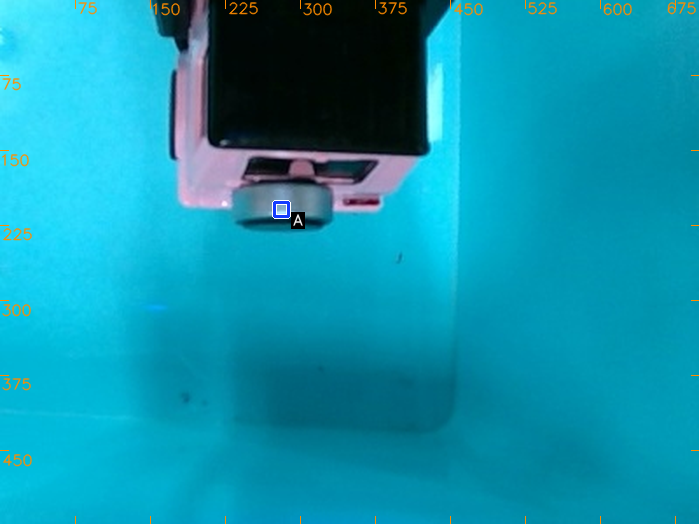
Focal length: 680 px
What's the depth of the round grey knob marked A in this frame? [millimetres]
136

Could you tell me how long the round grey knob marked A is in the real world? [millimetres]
21

